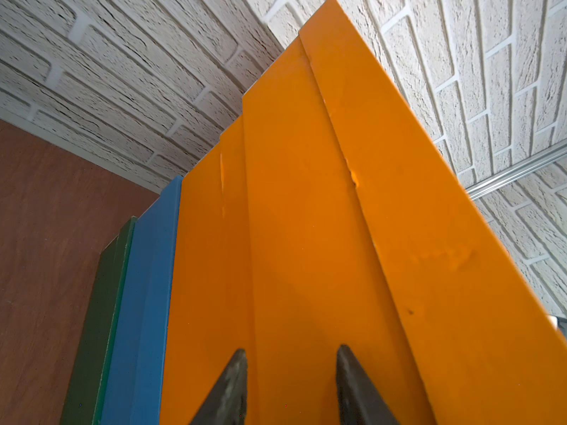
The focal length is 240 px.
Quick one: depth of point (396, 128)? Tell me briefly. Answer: Maybe 10.8 centimeters.
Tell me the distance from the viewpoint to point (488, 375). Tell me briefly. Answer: It's 6.1 centimeters away.
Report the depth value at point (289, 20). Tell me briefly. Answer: Looks like 37.9 centimeters.
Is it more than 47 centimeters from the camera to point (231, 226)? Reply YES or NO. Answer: NO
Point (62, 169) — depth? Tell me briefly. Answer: I'd estimate 43.5 centimeters.
